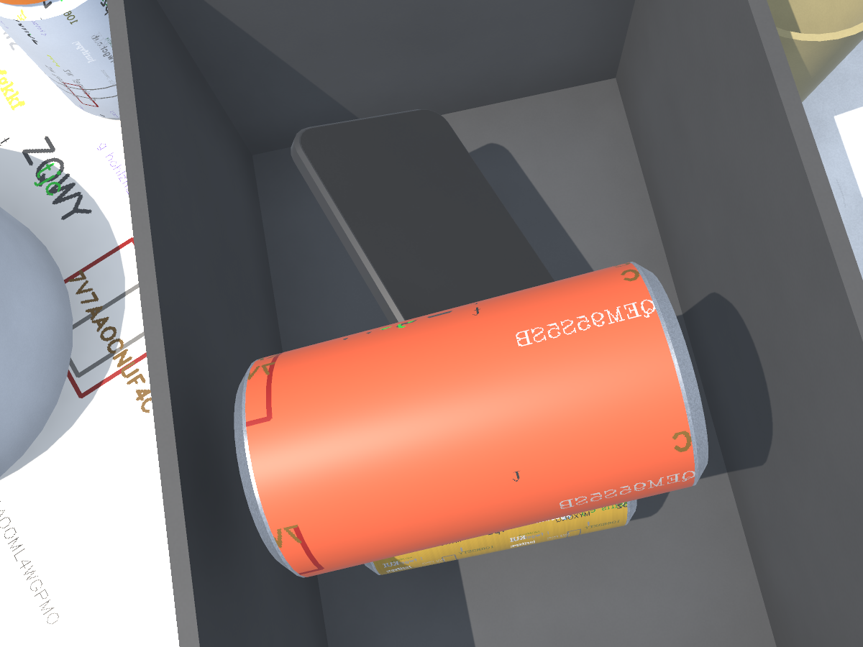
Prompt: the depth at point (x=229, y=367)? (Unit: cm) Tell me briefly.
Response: Point (x=229, y=367) appears at a camera distance of 31.7 centimeters.

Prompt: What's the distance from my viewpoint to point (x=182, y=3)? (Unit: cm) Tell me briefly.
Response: The picture puts point (x=182, y=3) at a depth of 32.7 centimeters.

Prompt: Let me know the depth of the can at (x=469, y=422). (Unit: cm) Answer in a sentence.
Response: The can at (x=469, y=422) appears at a camera distance of 22.5 centimeters.

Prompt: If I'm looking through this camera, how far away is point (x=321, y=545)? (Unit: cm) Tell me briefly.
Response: The range from the camera to point (x=321, y=545) is 23.6 centimeters.

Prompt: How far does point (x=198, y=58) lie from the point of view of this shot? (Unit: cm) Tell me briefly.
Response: Measured from the camera, point (x=198, y=58) is 36.2 centimeters away.

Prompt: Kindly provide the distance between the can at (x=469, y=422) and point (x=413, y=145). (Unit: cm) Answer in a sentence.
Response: Between the can at (x=469, y=422) and point (x=413, y=145), the distance is 15.9 centimeters.

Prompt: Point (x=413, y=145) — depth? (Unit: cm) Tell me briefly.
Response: Point (x=413, y=145) is at a depth of 35.0 centimeters.

